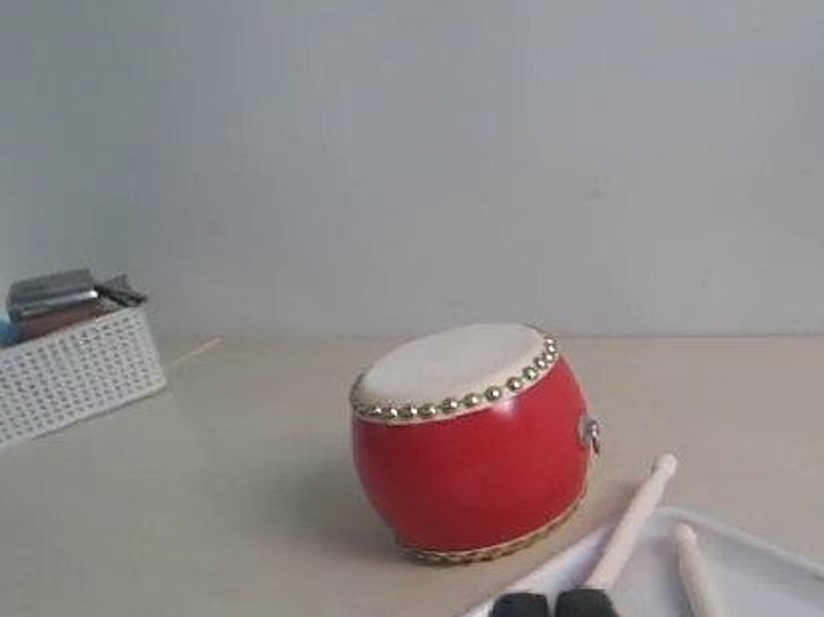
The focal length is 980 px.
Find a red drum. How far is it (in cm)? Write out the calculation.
Location: (473, 430)
Opposite edges: (365, 490), (581, 392)
Apparent size = sqrt((581 - 365)**2 + (490 - 392)**2) = 237 px
Actual size ~ 13.4 cm
Distance from the camera = focal length * actual size / apparent size = 980 * 13.4 / 237 = 55.4 cm
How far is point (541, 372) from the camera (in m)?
0.534
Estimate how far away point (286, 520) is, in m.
0.668
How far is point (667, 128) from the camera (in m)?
0.727
